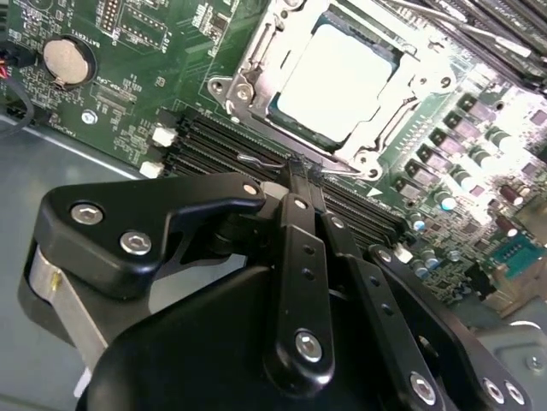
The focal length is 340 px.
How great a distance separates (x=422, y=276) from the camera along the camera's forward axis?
224mm

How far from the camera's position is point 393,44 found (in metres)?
0.149

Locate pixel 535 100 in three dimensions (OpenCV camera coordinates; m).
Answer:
(0.129, -0.050, 0.164)

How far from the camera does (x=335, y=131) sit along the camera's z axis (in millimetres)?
167

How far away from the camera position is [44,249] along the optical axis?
70mm

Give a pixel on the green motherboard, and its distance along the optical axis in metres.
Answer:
[146, 51], 0.157 metres

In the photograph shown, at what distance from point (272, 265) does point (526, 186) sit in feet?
0.572

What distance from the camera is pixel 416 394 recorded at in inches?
2.46

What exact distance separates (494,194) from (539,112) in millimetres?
48

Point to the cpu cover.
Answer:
(409, 84)

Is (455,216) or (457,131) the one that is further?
(455,216)

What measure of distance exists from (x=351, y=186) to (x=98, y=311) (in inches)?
5.98

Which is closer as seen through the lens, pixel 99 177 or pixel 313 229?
pixel 313 229

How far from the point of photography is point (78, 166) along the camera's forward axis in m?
0.171

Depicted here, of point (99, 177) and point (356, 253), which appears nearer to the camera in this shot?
point (356, 253)

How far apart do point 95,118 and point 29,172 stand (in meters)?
0.041

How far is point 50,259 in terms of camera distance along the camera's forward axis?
0.230 feet

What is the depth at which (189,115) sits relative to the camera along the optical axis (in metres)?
0.164

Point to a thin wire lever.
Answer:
(248, 158)

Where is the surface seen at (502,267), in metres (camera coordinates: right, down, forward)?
(0.146, 0.040, 0.213)
